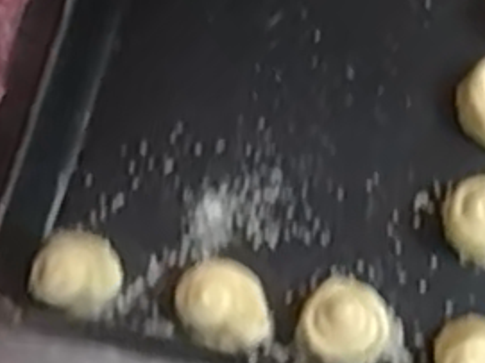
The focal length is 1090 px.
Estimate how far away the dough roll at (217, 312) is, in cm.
52.6
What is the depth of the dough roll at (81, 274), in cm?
52.7
